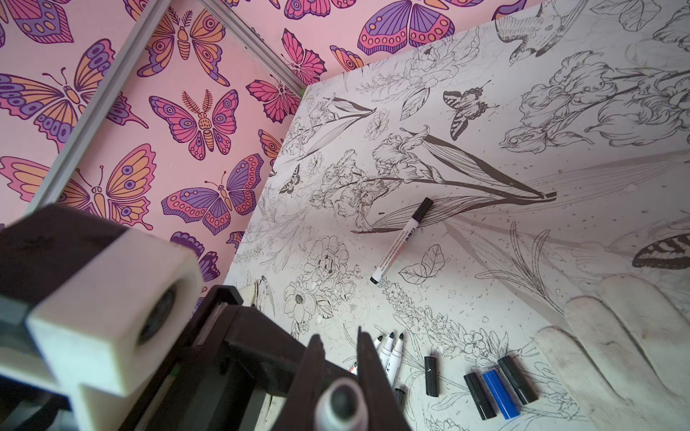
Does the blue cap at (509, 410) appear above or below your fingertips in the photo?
Below.
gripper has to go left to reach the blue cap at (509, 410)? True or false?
False.
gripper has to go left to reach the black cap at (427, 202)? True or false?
False.
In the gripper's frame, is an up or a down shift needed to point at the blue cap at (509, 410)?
Down.
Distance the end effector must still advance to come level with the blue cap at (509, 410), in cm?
Approximately 5.7 centimeters.
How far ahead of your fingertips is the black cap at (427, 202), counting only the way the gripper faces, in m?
Approximately 0.247 meters.
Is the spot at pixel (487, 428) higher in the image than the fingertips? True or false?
False.
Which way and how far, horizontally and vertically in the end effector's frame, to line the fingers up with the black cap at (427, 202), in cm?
12.2 centimeters to the right, 5.3 centimeters down.
